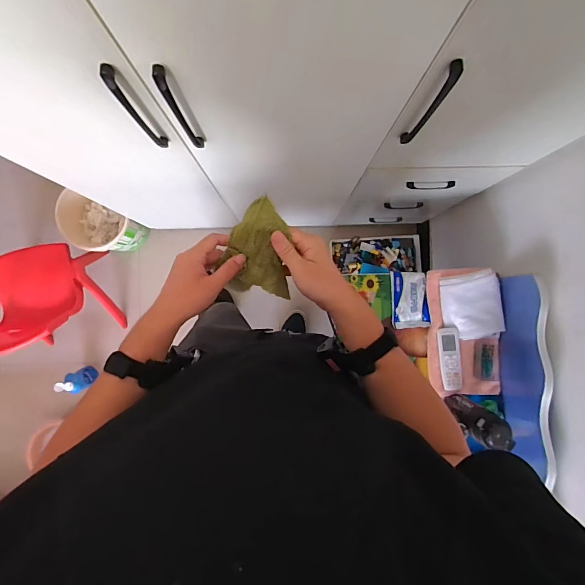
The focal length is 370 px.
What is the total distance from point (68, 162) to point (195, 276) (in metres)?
0.644

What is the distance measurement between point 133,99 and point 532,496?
65.2cm

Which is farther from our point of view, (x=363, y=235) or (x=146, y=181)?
(x=363, y=235)

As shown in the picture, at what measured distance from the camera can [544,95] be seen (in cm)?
76.0

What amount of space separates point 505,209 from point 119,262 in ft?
4.475

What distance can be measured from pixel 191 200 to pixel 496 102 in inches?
33.89

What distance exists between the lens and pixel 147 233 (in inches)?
58.61

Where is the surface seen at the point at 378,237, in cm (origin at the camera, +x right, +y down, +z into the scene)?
(34.9, -22.2, 149.1)

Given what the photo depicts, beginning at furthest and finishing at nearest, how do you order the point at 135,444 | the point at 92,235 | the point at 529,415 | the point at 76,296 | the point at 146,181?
the point at 92,235 → the point at 76,296 → the point at 146,181 → the point at 529,415 → the point at 135,444

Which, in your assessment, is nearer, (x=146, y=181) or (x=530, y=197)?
(x=530, y=197)

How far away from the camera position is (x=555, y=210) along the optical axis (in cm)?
76.1

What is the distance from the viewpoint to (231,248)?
504 millimetres

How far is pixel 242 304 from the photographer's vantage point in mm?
1534

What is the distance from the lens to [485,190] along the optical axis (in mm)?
987

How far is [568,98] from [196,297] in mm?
789

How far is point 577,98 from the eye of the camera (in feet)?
2.260

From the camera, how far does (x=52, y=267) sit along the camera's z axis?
1.255 metres

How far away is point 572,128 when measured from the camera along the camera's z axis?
0.695m

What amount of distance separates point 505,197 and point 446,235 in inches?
12.75

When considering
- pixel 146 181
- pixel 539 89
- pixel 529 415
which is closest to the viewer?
pixel 539 89

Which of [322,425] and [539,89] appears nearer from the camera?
[322,425]

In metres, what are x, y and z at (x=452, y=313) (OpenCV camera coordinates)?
(0.410, 0.054, 0.948)

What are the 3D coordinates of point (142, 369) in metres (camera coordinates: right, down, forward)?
(-0.185, 0.095, 0.458)
